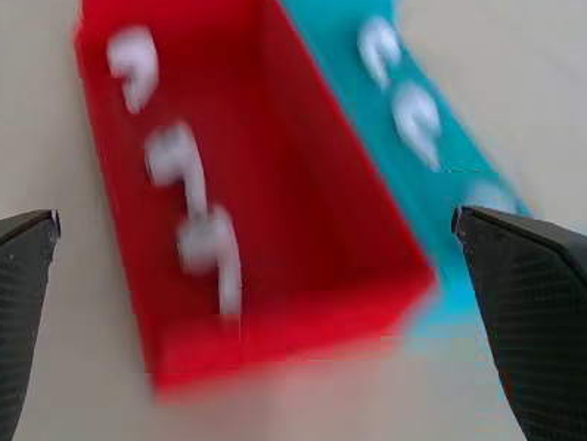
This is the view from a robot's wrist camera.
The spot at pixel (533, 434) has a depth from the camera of 8.5 centimetres.
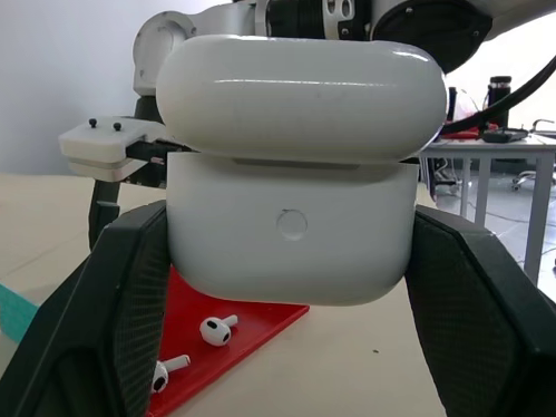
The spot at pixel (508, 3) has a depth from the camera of 25.4 centimetres.
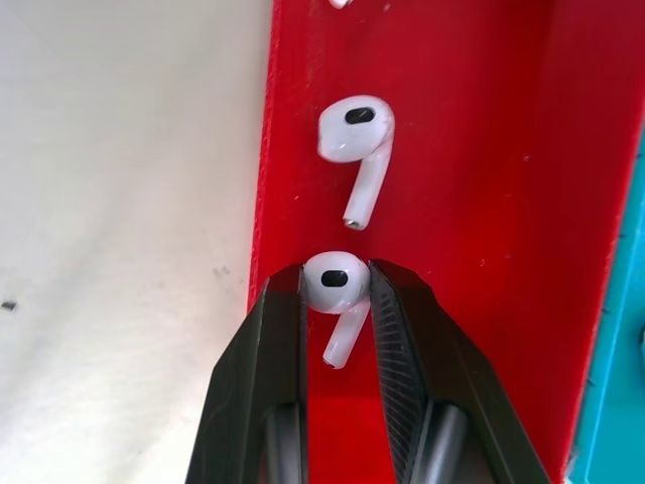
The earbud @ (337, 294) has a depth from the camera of 9.6 centimetres.
